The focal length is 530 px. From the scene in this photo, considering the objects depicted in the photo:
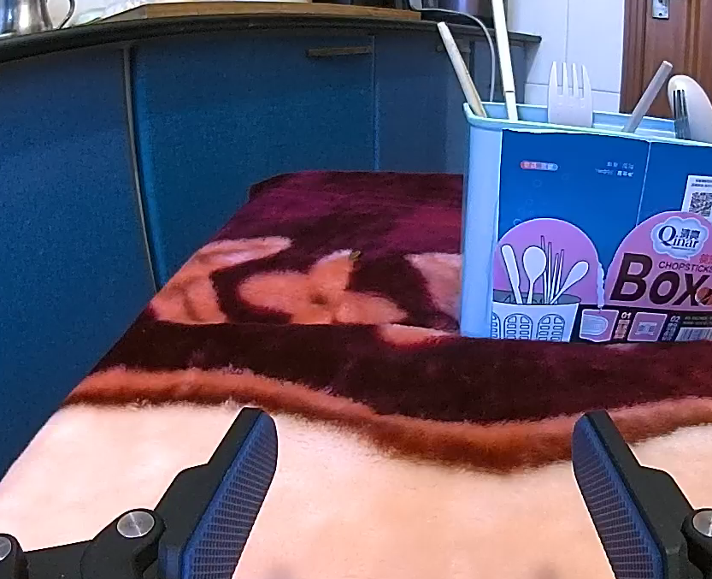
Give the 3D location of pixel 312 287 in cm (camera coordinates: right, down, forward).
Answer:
(-2.7, -0.1, 32.9)

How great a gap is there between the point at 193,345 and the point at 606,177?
0.707ft

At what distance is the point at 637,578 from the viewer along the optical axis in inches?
2.69

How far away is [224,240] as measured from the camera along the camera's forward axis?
15.38 inches

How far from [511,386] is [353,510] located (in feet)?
0.302

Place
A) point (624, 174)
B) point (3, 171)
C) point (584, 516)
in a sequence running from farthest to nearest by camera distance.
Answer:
point (3, 171) → point (624, 174) → point (584, 516)

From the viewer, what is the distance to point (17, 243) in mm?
470

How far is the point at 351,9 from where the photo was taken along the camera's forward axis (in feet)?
2.493

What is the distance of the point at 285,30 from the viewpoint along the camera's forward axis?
2.226ft

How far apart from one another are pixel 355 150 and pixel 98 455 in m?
0.765

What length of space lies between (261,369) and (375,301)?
0.326 ft

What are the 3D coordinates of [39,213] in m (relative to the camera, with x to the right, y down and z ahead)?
(-0.339, -0.077, 0.484)

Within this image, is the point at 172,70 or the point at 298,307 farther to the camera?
the point at 172,70

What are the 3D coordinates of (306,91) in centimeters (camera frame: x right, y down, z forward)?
(-8.0, -29.5, 75.4)

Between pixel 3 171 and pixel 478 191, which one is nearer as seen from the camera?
pixel 478 191

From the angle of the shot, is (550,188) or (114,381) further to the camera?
(114,381)

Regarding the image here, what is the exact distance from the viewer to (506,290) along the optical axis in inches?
9.77

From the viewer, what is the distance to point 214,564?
0.080m

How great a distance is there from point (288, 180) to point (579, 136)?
0.388 m

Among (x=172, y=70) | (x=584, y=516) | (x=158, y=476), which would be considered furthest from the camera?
(x=172, y=70)

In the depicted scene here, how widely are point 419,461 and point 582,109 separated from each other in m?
0.201

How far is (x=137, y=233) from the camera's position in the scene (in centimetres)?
59.4

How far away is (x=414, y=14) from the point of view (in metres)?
0.910
